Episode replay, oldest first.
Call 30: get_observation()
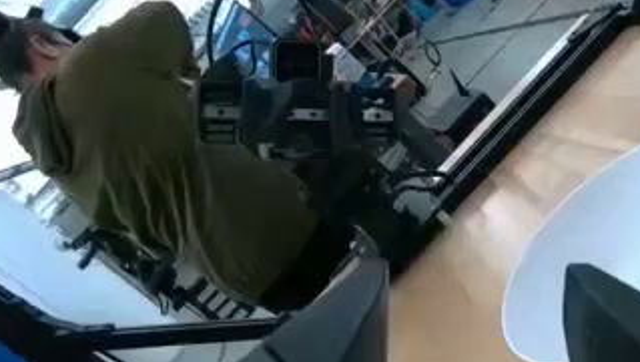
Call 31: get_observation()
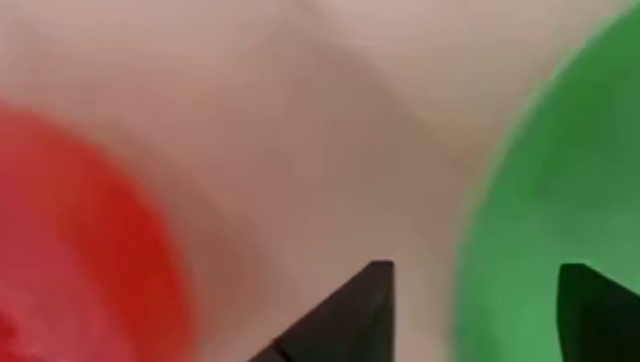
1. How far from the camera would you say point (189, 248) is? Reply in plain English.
Point (189, 248) sits 15.1 centimetres from the camera.
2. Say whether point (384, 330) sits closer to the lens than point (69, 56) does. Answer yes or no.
Yes.
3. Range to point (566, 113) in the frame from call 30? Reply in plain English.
From where the picture was taken, point (566, 113) in the frame from call 30 is about 66.0 centimetres away.
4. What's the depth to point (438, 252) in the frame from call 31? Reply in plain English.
Point (438, 252) in the frame from call 31 appears at a camera distance of 14.2 centimetres.
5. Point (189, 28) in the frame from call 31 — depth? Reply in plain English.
Measured from the camera, point (189, 28) in the frame from call 31 is 13.6 centimetres away.
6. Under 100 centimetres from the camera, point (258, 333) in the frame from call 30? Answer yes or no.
Yes.
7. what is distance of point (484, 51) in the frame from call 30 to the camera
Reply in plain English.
The depth of point (484, 51) in the frame from call 30 is 403.1 centimetres.
